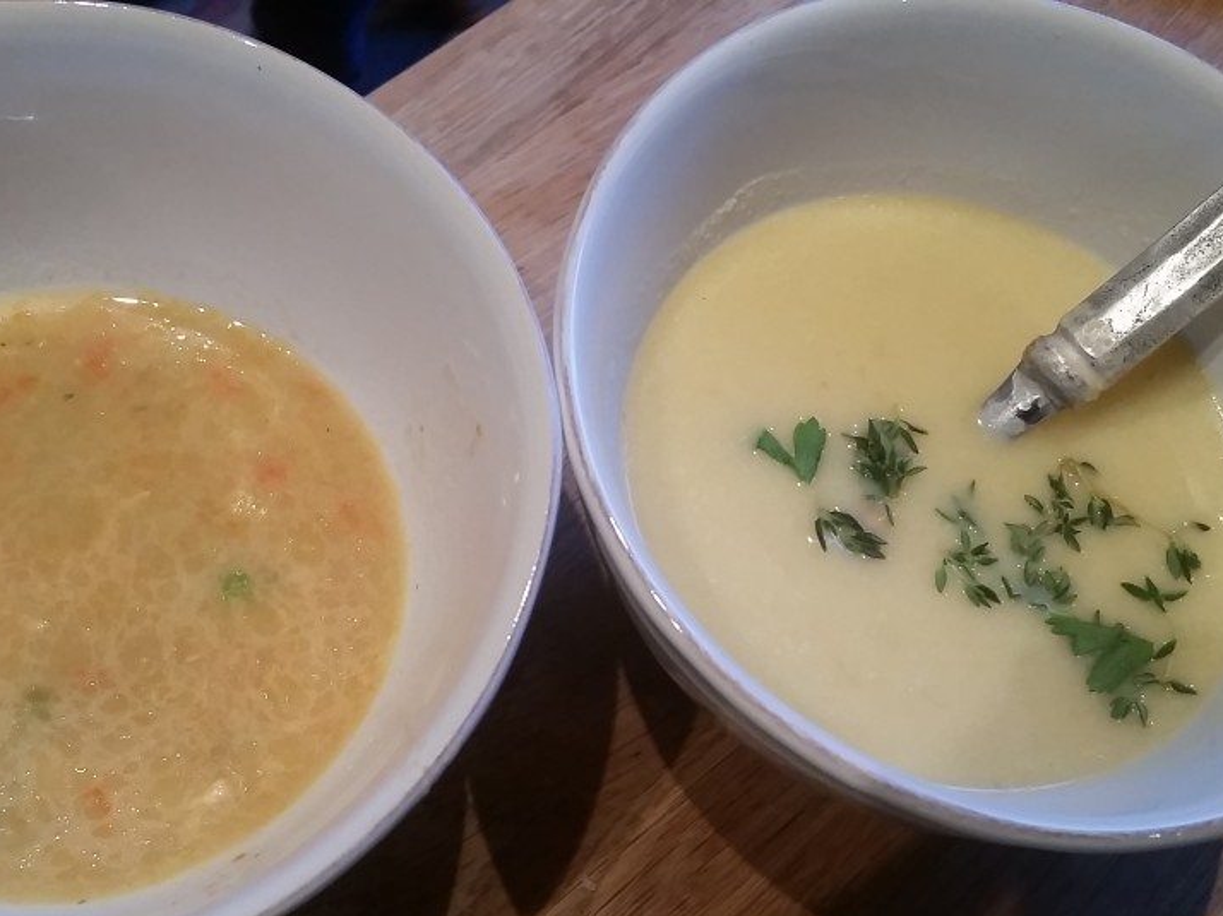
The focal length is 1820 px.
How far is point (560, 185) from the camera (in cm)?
32.6
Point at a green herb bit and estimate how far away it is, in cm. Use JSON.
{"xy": [1103, 649], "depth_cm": 27.1}
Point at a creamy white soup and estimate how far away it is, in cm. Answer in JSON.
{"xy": [978, 521], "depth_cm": 28.4}
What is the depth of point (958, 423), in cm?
29.3
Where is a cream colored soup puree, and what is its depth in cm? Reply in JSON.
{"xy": [67, 594], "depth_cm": 27.4}
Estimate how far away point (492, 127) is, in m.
0.33
